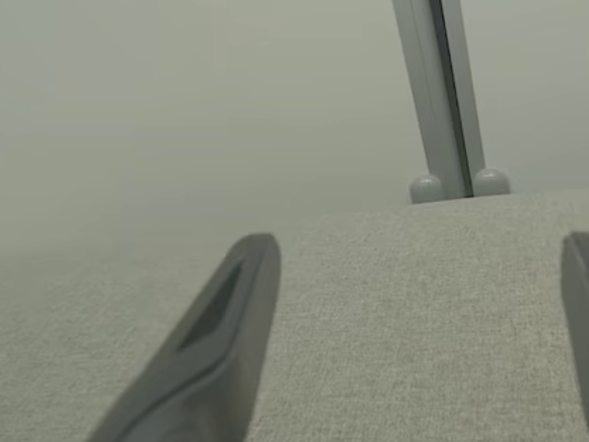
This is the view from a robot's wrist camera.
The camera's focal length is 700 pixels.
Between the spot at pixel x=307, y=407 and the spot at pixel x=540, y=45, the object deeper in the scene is the spot at pixel x=540, y=45.
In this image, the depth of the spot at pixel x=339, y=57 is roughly 717 mm.
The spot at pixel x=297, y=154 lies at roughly 787 mm from the camera.
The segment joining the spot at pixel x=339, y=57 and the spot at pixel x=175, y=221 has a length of 298 mm.
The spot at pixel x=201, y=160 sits 825 mm from the camera.
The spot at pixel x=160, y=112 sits 808 mm from the camera.
